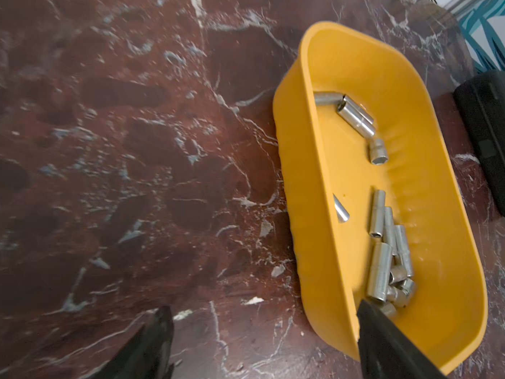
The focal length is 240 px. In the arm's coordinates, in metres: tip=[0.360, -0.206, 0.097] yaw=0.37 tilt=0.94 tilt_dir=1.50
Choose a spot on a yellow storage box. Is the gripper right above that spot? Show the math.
Yellow storage box: at (343, 62)
Where the gripper would land: (206, 298)
Error right in the image: about 0.104 m
Error up in the image: about 0.194 m
Image right, in the arm's axes = (cos(yaw), sin(yaw)) = (cos(0.37), sin(0.37)) = (0.932, 0.362)
Image up, in the arm's axes = (-sin(yaw), cos(yaw)) = (-0.362, 0.932)
Move = error right * image right + error up * image up = 0.104 * (0.932, 0.362) + 0.194 * (-0.362, 0.932) = (0.027, 0.218) m
New position = tip + move = (0.360, -0.206) + (0.027, 0.218) = (0.387, 0.012) m
Distance to move = sqrt(0.027^2 + 0.218^2) = 0.220 m
Lined up (within 0.02 m)? 0.220 >= 0.02, so no
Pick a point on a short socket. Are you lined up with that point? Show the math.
Short socket: at (377, 147)
Where the gripper would land: (206, 298)
Error right in the image: about 0.173 m
Error up in the image: about 0.136 m
Image right, in the arm's axes = (cos(yaw), sin(yaw)) = (cos(0.37), sin(0.37)) = (0.932, 0.362)
Image up, in the arm's axes = (-sin(yaw), cos(yaw)) = (-0.362, 0.932)
Move = error right * image right + error up * image up = 0.173 * (0.932, 0.362) + 0.136 * (-0.362, 0.932) = (0.112, 0.189) m
New position = tip + move = (0.360, -0.206) + (0.112, 0.189) = (0.472, -0.017) m
Distance to move = sqrt(0.112^2 + 0.189^2) = 0.220 m
Lined up (within 0.02 m)? 0.220 >= 0.02, so no
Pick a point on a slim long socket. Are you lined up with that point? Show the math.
Slim long socket: at (379, 194)
Where the gripper would land: (206, 298)
Error right in the image: about 0.172 m
Error up in the image: about 0.087 m
Image right, in the arm's axes = (cos(yaw), sin(yaw)) = (cos(0.37), sin(0.37)) = (0.932, 0.362)
Image up, in the arm's axes = (-sin(yaw), cos(yaw)) = (-0.362, 0.932)
Move = error right * image right + error up * image up = 0.172 * (0.932, 0.362) + 0.087 * (-0.362, 0.932) = (0.129, 0.143) m
New position = tip + move = (0.360, -0.206) + (0.129, 0.143) = (0.489, -0.063) m
Distance to move = sqrt(0.129^2 + 0.143^2) = 0.193 m
Lined up (within 0.02 m)? 0.193 >= 0.02, so no
